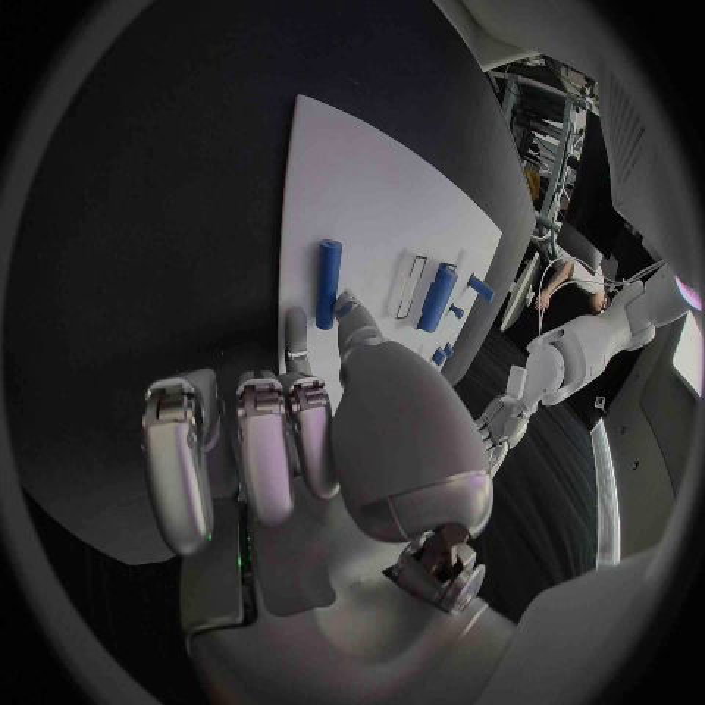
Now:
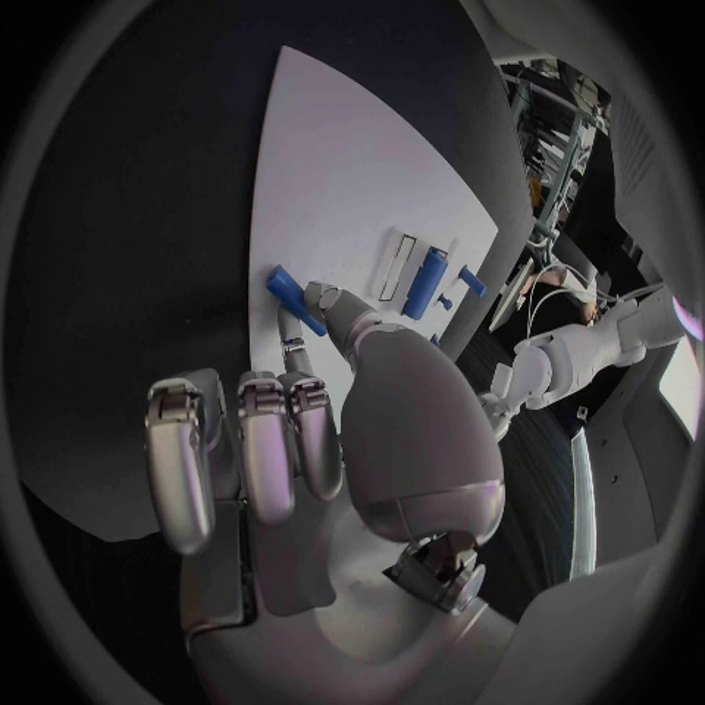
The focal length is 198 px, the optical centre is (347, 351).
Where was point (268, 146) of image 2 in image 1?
[291, 188]
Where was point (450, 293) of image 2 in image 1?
[460, 301]
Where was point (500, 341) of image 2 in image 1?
[514, 341]
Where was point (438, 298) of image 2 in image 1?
[450, 308]
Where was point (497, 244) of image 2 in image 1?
[501, 247]
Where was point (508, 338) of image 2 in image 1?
[522, 338]
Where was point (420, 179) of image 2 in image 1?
[426, 201]
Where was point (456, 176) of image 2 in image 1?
[457, 192]
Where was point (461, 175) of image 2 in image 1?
[463, 189]
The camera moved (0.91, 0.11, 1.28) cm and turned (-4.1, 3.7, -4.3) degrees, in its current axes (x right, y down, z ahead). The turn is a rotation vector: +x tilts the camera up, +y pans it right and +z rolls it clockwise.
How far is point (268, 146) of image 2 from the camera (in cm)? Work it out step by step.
Match in image 1: (291, 188)
Lens distortion: too large to triangulate
Estimated depth ≈ 7.8 cm
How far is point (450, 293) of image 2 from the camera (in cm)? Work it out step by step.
Match in image 1: (460, 301)
Lens distortion: too large to triangulate
Estimated depth ≈ 29.0 cm
